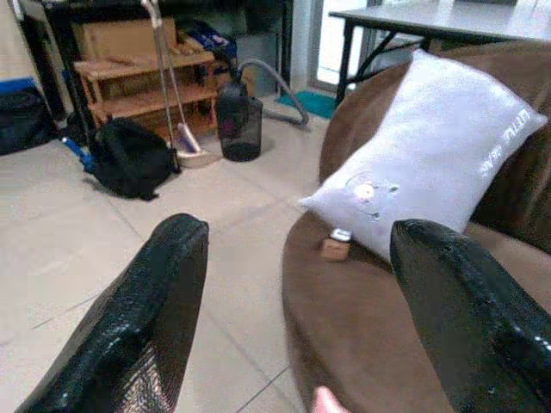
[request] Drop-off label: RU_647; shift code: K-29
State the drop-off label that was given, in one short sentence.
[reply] The drop-off label is RU_647.
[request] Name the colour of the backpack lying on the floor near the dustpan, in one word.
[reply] Black
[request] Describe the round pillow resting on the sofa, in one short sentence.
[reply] The pillow on the sofa is rectangular, not round.
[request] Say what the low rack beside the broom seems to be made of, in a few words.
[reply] Light brown wood
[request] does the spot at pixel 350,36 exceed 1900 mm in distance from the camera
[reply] nope
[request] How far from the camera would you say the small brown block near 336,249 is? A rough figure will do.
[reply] 623 mm
